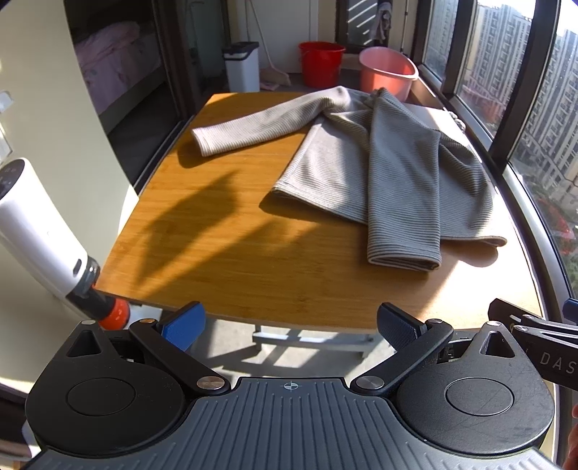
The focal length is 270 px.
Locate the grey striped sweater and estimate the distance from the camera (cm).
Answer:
(394, 173), 39.5 cm

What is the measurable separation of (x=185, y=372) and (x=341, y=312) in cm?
24.0

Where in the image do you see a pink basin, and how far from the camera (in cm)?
(387, 74), 130.9 cm

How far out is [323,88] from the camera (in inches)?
67.14

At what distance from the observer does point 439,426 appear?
4.2 cm

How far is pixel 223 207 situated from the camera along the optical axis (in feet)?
1.260

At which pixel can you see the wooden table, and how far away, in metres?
(231,260), 0.331 metres

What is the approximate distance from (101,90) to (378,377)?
1817 millimetres

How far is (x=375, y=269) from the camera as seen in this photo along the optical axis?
12.41 inches

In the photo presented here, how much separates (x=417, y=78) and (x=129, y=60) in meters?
1.982

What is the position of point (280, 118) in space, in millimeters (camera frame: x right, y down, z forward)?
(-22, -232, 480)

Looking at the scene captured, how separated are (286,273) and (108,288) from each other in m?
0.249

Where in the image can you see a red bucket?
(320, 62)

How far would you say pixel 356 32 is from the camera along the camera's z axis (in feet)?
5.204

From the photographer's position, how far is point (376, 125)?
17.30 inches

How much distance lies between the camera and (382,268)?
315mm

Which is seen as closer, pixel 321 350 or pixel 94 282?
pixel 94 282

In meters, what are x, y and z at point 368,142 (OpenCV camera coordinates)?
(0.133, -0.170, 0.439)

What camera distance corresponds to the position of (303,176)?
1.321 ft

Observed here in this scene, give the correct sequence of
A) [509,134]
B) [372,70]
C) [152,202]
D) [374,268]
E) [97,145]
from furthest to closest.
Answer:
[372,70], [509,134], [97,145], [152,202], [374,268]

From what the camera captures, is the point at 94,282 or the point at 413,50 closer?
the point at 94,282
